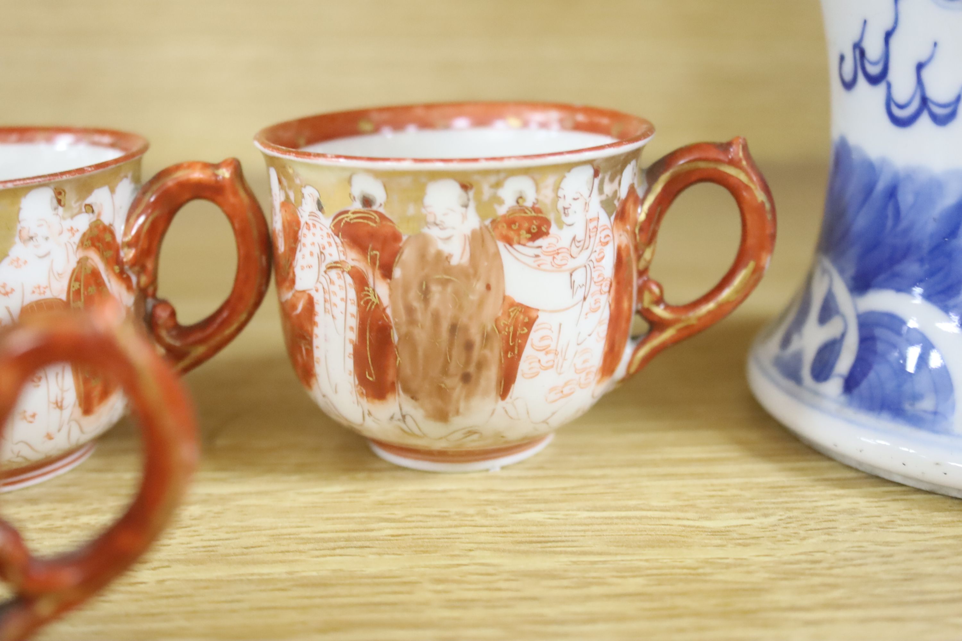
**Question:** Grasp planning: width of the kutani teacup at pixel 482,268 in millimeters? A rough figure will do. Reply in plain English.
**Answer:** 86 millimetres wide.

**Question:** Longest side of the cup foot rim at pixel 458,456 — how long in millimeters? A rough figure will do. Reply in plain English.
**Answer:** About 33 millimetres.

